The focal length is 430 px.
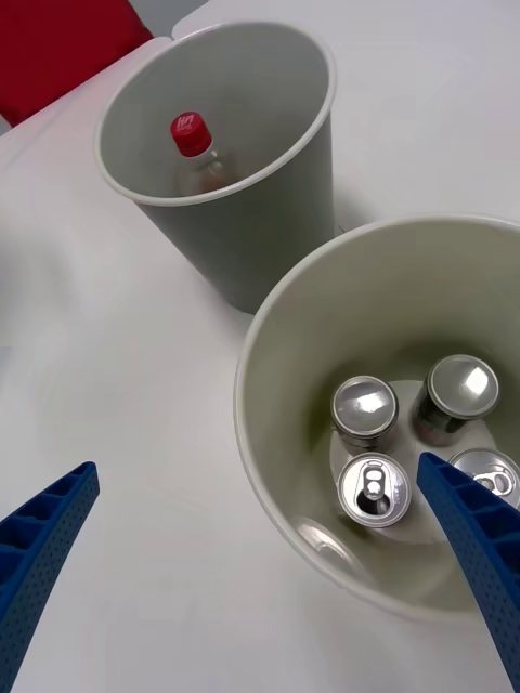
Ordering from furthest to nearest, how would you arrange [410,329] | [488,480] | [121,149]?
[121,149] → [410,329] → [488,480]

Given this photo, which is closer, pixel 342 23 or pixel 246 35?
pixel 246 35

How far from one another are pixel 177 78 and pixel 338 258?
0.27 m

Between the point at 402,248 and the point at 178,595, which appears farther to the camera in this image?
the point at 178,595

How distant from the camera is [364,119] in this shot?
590 mm

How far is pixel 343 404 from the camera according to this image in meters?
0.36

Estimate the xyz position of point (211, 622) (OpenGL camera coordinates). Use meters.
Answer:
(-0.041, -0.254, -0.392)

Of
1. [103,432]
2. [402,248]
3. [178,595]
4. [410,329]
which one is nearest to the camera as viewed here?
[402,248]

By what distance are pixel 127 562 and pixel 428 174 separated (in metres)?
0.57

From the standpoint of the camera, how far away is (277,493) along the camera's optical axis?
230 millimetres

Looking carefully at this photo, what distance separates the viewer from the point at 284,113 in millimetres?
416

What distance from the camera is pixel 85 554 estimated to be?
1.465ft

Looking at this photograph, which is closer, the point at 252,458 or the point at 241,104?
the point at 252,458

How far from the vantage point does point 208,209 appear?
0.32 metres

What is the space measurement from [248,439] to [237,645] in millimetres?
270

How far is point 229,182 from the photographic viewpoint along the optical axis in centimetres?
41.3

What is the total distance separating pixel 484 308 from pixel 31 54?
88.9cm

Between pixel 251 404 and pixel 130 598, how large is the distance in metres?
0.30

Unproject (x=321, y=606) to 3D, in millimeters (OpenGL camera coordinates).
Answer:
(59, -230, -376)

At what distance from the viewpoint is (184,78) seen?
40.7 centimetres

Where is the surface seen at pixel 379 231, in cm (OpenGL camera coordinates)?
(7.6, 7.3, -26.0)

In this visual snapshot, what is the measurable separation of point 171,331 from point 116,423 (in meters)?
0.13

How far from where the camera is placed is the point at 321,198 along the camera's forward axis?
0.38 m
